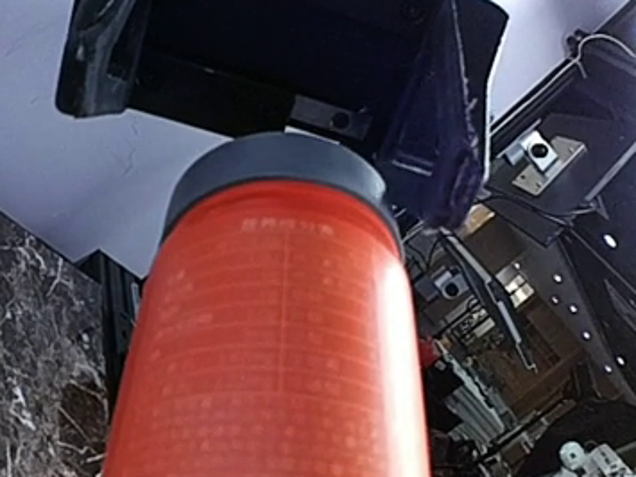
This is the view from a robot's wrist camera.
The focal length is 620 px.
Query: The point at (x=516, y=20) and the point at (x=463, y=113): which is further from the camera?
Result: The point at (x=516, y=20).
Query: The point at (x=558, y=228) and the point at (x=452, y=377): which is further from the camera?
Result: The point at (x=452, y=377).
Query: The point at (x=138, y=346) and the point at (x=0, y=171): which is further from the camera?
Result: The point at (x=0, y=171).
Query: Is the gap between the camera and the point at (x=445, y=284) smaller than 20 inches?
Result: Nope.
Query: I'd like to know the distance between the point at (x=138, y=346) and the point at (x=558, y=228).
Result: Approximately 30 inches.
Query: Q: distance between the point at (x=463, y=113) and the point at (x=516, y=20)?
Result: Approximately 31 inches.
